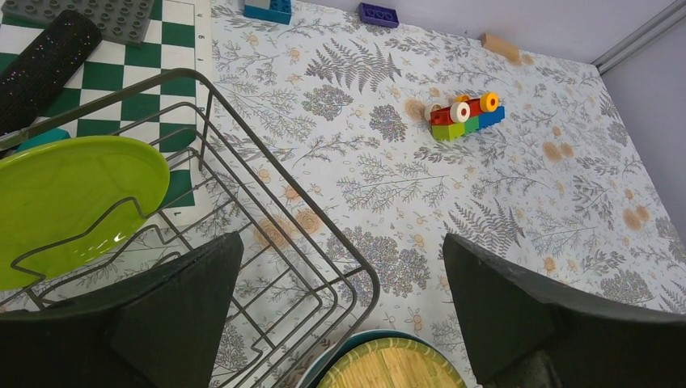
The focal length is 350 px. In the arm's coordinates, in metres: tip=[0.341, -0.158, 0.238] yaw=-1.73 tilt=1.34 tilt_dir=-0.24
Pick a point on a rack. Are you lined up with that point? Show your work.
Rack: pixel (253, 368)
Spot straight below the gripper: (264, 310)
Error right in the picture: about -0.006 m
Error up in the picture: about -0.051 m
Picture right, in the arm's axes = (cos(yaw), sin(yaw)) = (cos(-1.73), sin(-1.73)) = (-0.159, -0.987)
Picture up, in the arm's axes = (-sin(yaw), cos(yaw)) = (0.987, -0.159)
Move = error right * picture right + error up * picture up = -0.006 * (-0.159, -0.987) + (-0.051) * (0.987, -0.159) = (-0.049, 0.014) m
New position = tip + move = (0.341, -0.158) + (-0.049, 0.014) = (0.292, -0.144) m
Length of the move = sqrt((-0.049)^2 + 0.014^2) = 0.051 m
Lined up (within 0.02 m)? 0.051 >= 0.02, so no
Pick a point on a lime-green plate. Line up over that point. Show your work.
Lime-green plate: pixel (65, 179)
Spot straight below the gripper: (264, 310)
Error right in the picture: about -0.149 m
Error up in the picture: about 0.058 m
Picture right, in the arm's axes = (cos(yaw), sin(yaw)) = (cos(-1.73), sin(-1.73)) = (-0.159, -0.987)
Picture up, in the arm's axes = (-sin(yaw), cos(yaw)) = (0.987, -0.159)
Move = error right * picture right + error up * picture up = -0.149 * (-0.159, -0.987) + 0.058 * (0.987, -0.159) = (0.081, 0.138) m
New position = tip + move = (0.341, -0.158) + (0.081, 0.138) = (0.422, -0.020) m
Length of the move = sqrt(0.081^2 + 0.138^2) = 0.160 m
Lined up already (within 0.02 m)? 0.160 >= 0.02, so no
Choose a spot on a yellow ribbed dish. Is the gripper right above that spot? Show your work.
Yellow ribbed dish: pixel (391, 363)
Spot straight below the gripper: (264, 310)
Error right in the picture: about 0.120 m
Error up in the picture: about -0.047 m
Picture right, in the arm's axes = (cos(yaw), sin(yaw)) = (cos(-1.73), sin(-1.73)) = (-0.159, -0.987)
Picture up, in the arm's axes = (-sin(yaw), cos(yaw)) = (0.987, -0.159)
Move = error right * picture right + error up * picture up = 0.120 * (-0.159, -0.987) + (-0.047) * (0.987, -0.159) = (-0.065, -0.111) m
New position = tip + move = (0.341, -0.158) + (-0.065, -0.111) = (0.276, -0.269) m
Length of the move = sqrt((-0.065)^2 + (-0.111)^2) = 0.129 m
Lined up (within 0.02 m)? 0.129 >= 0.02, so no
